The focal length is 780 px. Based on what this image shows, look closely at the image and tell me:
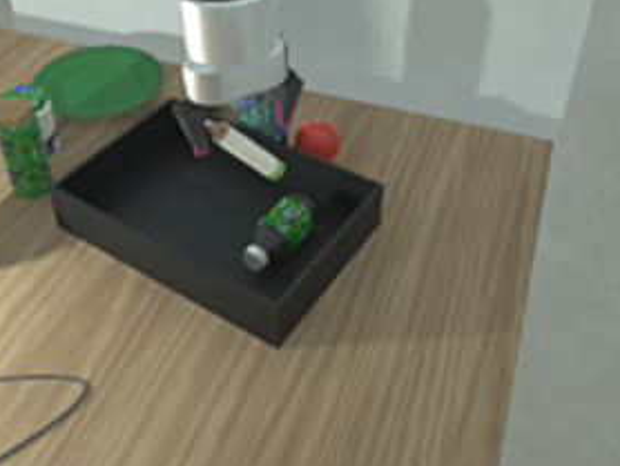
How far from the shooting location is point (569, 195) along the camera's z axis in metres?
2.110

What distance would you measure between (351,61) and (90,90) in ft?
1.563

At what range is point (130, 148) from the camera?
116.5 centimetres

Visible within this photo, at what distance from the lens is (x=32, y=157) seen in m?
1.089

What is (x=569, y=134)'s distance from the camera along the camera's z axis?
7.529ft

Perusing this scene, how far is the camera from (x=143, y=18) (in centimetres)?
151.4

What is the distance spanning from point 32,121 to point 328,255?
1.493 ft

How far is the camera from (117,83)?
4.452ft

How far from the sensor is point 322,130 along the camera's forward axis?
3.841 ft

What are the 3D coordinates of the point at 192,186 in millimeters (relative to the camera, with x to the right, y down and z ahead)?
(-178, -73, 1168)

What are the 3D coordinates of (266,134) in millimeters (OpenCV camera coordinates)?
(-68, -150, 1171)

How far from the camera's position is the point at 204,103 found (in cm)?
59.5

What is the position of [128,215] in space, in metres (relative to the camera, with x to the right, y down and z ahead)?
(-0.264, -0.028, 1.121)

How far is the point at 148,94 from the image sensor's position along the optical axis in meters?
1.312
